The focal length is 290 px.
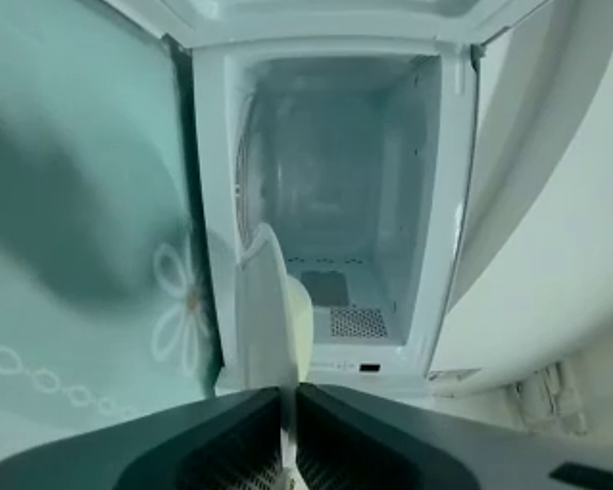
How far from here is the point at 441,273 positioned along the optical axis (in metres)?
0.263

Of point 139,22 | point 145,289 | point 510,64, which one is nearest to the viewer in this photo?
point 139,22

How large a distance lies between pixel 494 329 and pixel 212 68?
1.674m

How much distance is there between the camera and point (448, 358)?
5.681ft

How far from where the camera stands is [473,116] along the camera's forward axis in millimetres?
212

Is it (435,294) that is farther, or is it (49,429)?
(435,294)

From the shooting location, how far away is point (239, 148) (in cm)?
26.1

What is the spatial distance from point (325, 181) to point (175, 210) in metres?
0.297

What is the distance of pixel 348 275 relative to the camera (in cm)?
45.5

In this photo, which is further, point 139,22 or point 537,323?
point 537,323

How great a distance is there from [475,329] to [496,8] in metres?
1.549

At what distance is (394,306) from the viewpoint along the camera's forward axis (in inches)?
13.76

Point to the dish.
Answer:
(269, 316)

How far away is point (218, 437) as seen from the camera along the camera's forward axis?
0.065 metres

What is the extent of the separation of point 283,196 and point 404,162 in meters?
0.219

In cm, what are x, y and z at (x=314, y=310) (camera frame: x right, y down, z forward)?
(1.0, 8.4, 36.5)

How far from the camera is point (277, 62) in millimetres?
252

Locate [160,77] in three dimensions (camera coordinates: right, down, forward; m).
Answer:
(-0.116, -0.136, 0.198)
